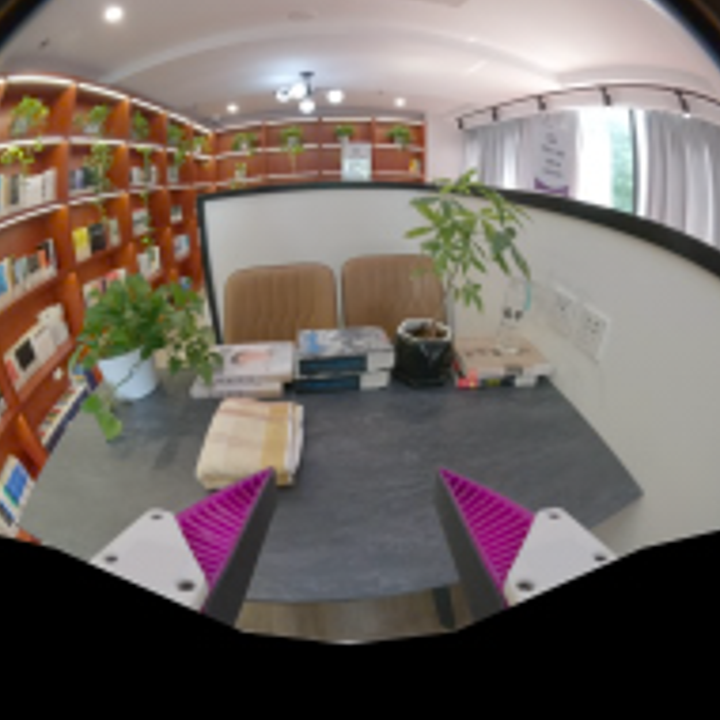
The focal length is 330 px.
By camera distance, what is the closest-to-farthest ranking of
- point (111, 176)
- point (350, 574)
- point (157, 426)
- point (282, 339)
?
1. point (350, 574)
2. point (157, 426)
3. point (282, 339)
4. point (111, 176)

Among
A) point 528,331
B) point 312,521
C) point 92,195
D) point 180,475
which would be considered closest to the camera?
point 312,521

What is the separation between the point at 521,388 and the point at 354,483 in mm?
470

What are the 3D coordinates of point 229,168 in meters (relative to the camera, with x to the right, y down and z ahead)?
(-1.963, -2.873, 4.117)

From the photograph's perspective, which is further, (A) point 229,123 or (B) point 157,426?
(A) point 229,123

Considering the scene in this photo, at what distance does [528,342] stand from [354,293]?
2.291 feet

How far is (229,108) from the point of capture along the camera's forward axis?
3.120 meters

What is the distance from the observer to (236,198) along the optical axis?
1477mm

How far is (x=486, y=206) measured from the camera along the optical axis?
99.7 centimetres

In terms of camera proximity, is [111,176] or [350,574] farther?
[111,176]

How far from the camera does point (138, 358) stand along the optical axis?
2.119 ft

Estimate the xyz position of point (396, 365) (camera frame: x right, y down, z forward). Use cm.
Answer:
(8.4, 1.3, 77.1)

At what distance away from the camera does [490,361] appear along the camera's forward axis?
74.8 centimetres

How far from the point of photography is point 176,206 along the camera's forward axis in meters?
3.218

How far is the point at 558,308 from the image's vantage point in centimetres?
68.8

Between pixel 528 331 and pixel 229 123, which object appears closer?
pixel 528 331

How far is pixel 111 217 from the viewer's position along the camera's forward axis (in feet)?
6.365

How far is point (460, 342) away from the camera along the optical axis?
830 millimetres

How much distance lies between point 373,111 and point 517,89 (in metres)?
2.517

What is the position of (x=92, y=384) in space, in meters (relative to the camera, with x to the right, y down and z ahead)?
(-1.845, 0.200, 1.731)

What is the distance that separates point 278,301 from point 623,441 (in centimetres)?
113.8

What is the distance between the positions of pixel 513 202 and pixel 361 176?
3.364 feet

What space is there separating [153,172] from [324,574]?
141.99 inches
